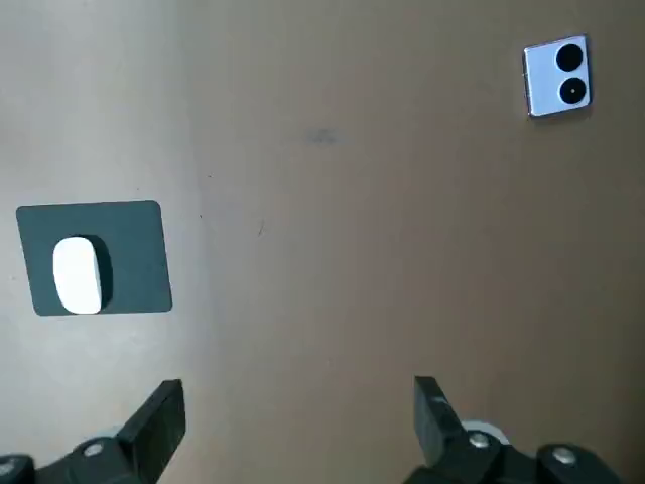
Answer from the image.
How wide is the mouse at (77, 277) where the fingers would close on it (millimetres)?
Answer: 64 millimetres
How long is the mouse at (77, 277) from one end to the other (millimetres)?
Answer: 110 millimetres
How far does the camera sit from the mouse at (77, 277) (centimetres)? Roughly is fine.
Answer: 55 centimetres
